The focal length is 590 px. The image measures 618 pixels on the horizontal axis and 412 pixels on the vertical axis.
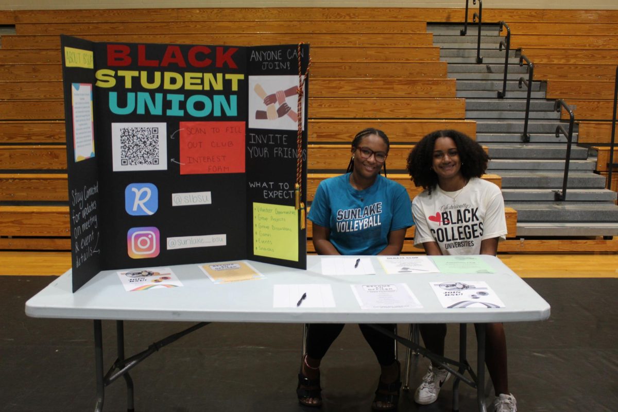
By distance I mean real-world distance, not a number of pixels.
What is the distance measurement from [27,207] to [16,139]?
3.71 feet

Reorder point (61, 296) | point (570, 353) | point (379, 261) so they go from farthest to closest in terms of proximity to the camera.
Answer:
point (570, 353)
point (379, 261)
point (61, 296)

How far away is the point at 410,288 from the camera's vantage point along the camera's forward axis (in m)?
1.98

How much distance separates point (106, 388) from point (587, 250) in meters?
3.68

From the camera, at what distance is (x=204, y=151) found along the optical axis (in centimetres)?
219

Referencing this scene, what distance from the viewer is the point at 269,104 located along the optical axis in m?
2.17

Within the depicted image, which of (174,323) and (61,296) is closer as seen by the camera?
(61,296)

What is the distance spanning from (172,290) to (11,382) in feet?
4.01

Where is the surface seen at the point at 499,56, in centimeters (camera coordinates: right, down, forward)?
(216, -169, 670)

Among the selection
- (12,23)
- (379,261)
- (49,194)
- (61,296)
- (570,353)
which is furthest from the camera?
(12,23)

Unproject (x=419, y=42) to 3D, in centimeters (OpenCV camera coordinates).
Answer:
(127, -187, 678)

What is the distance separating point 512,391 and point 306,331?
0.94 meters

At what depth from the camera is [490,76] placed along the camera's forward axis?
20.9ft

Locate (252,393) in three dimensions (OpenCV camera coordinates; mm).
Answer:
(-246, 819, 2580)

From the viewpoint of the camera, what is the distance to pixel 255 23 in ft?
22.7

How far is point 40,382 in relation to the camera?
2.64 m

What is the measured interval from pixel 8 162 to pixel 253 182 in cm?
381

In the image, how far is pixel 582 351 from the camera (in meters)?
2.95

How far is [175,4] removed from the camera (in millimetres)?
7445

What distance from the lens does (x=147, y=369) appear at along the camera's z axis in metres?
2.79

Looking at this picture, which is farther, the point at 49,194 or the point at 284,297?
the point at 49,194

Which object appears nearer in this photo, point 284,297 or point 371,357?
point 284,297

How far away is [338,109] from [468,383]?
393cm
